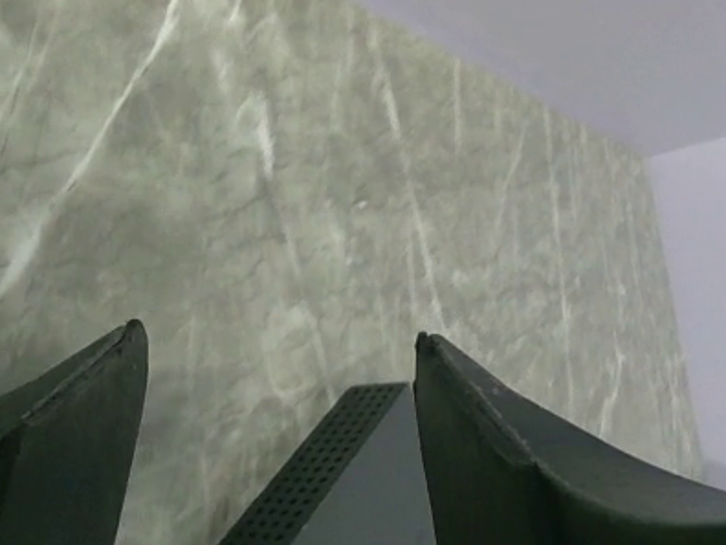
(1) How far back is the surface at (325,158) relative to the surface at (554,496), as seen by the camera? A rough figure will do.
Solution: approx. 213 mm
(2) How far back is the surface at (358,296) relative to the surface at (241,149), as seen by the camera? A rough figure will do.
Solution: approx. 45 mm
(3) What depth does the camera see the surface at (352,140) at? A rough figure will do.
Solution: approx. 304 mm
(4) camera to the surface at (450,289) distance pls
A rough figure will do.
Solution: approx. 358 mm
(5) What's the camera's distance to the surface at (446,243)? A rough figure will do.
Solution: approx. 362 mm
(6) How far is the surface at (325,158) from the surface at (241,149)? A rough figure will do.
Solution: approx. 50 mm
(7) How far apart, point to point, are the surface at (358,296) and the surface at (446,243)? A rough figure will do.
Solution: approx. 90 mm
